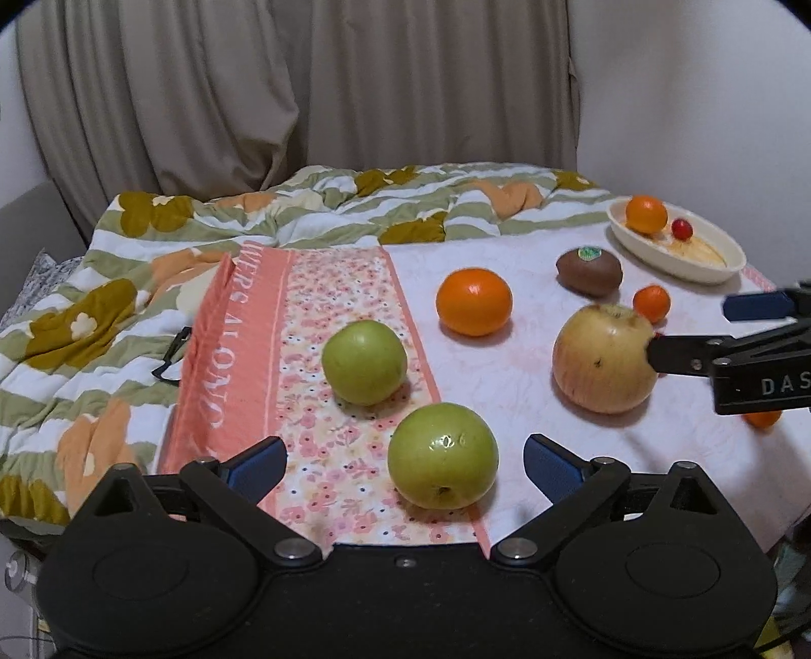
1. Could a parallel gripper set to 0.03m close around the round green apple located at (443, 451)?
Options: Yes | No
No
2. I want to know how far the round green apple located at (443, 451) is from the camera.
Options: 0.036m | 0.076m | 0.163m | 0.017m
0.163m
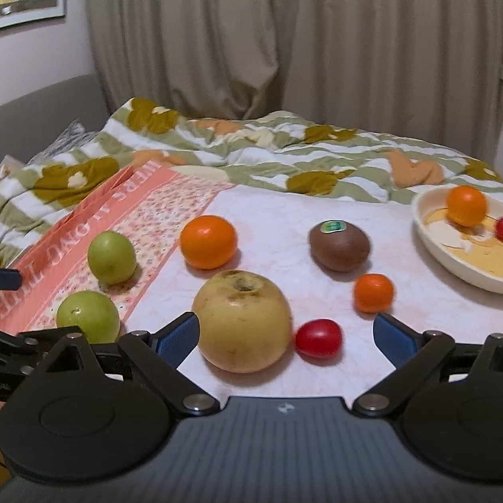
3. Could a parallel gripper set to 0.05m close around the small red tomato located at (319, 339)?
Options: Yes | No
Yes
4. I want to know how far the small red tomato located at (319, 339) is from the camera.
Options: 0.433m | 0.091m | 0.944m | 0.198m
0.198m
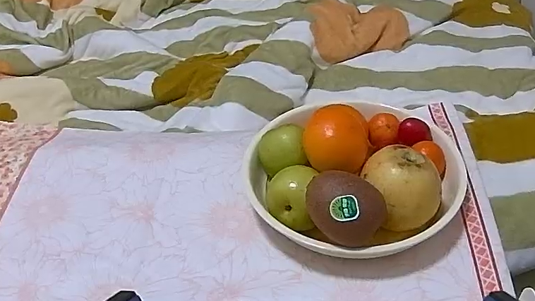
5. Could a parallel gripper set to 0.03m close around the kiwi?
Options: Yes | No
No
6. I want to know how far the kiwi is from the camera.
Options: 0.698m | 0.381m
0.381m
